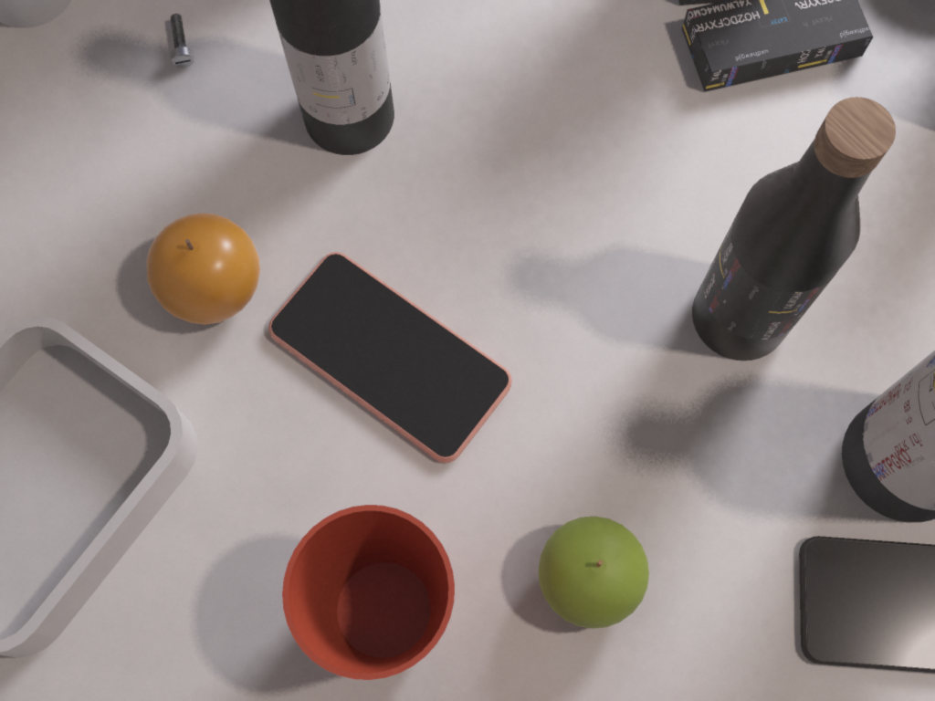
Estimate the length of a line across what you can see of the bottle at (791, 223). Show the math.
Physical size ≈ 5.8 cm
Edges: (749, 191), (843, 264)
Size in pixels = √((843 - 749)² + (264 - 191)²) = 119 px
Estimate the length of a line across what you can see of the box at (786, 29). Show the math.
Physical size ≈ 11.5 cm
Edges: (690, 51), (862, 13)
Size in pixels = √((862 - 690)² + (51 - 13)²) = 176 px
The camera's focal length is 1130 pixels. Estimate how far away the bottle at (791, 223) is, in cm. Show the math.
Depth = focal length × physical size / size in pixels = 1130 × 5.8 / 119 = 55.1 cm
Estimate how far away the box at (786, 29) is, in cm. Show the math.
Depth = focal length × physical size / size in pixels = 1130 × 11.5 / 176 = 73.8 cm
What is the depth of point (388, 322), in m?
0.692
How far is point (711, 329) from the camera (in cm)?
67.2
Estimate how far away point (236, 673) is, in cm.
63.5
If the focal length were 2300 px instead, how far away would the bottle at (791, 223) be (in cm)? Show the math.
Depth = focal length × physical size / size in pixels = 2300 × 5.8 / 119 = 112.1 cm
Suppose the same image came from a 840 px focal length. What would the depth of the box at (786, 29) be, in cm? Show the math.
Depth = focal length × physical size / size in pixels = 840 × 11.5 / 176 = 54.9 cm
